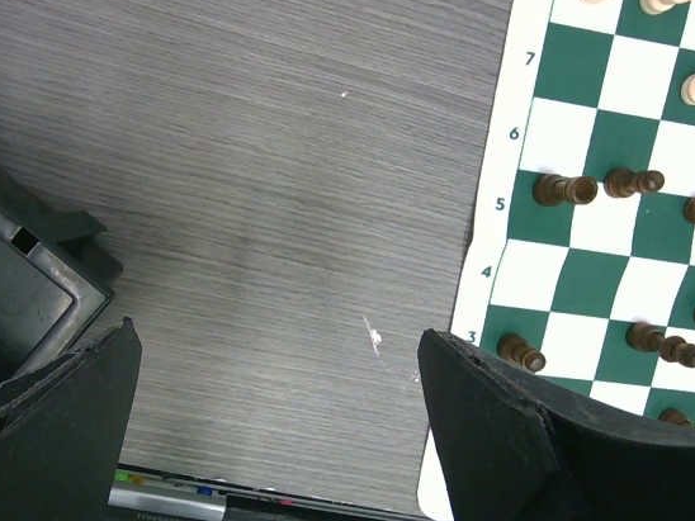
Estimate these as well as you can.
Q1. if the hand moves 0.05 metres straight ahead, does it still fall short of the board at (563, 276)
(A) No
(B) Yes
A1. B

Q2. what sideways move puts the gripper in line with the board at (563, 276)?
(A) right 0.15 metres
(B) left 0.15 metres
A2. A

